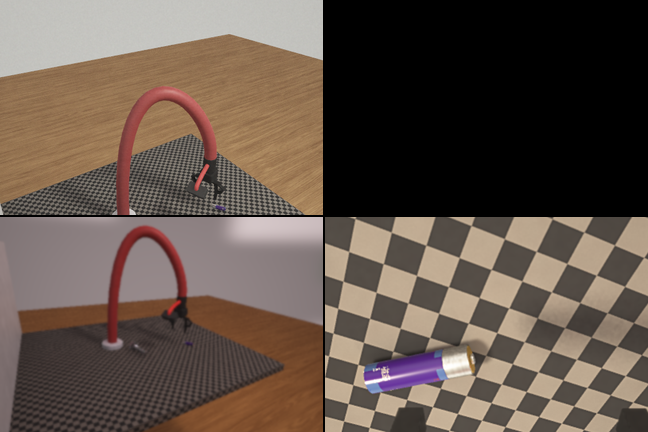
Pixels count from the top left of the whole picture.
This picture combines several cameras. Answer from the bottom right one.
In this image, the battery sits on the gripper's left.
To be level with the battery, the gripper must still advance fifty-two millimetres.
